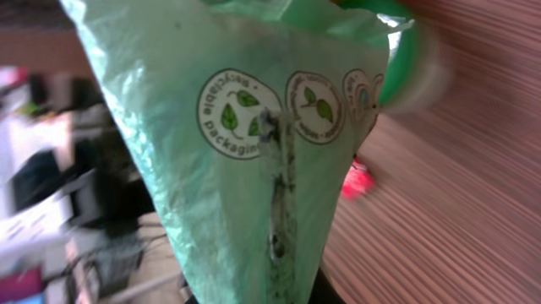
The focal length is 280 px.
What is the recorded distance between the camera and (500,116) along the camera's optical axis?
0.577ft

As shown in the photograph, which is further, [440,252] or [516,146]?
[440,252]

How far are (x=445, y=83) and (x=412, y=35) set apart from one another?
44 mm

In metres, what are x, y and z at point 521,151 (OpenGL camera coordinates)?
(0.160, 0.000, -0.171)

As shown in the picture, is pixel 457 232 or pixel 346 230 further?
pixel 346 230

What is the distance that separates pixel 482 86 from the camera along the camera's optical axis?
0.594 feet

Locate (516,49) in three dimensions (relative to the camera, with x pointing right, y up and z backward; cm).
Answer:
(15.3, 6.3, -16.7)

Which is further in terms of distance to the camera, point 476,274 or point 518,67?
point 476,274

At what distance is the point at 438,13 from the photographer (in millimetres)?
194

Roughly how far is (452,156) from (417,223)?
2.38 inches

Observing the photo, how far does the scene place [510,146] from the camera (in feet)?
0.57

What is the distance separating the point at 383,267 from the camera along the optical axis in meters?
0.24

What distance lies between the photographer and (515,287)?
18.0 centimetres

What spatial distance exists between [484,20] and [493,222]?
13.4 cm

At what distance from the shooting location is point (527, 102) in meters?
0.17

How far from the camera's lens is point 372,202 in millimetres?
246

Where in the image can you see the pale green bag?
(245,169)
